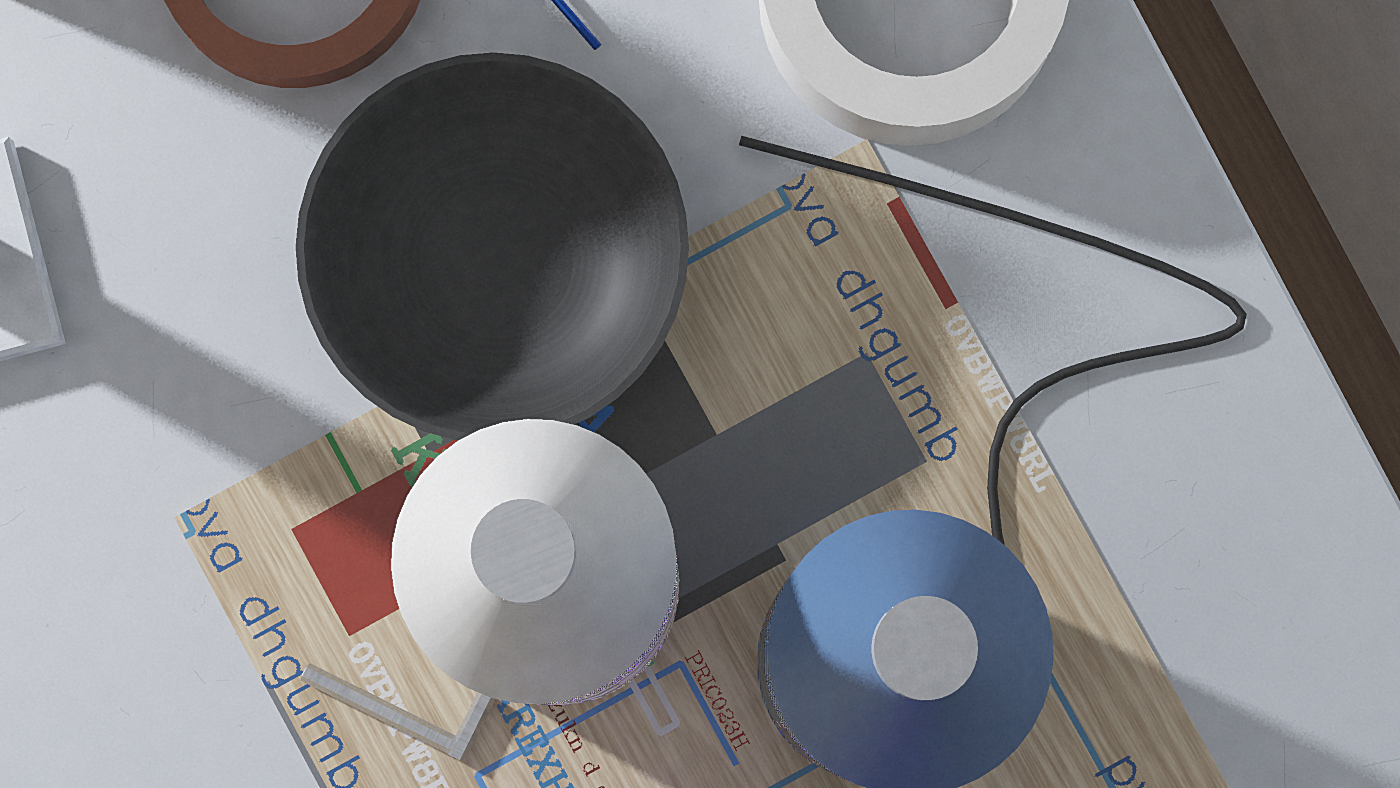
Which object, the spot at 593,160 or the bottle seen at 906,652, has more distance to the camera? the spot at 593,160
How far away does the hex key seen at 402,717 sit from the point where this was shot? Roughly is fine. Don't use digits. one hundred forty-three centimetres
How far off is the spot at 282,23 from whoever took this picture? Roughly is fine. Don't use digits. one hundred forty-five centimetres
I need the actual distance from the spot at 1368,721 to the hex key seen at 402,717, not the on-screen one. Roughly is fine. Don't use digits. thirty-five centimetres
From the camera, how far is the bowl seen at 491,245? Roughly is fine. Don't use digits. one hundred forty-four centimetres
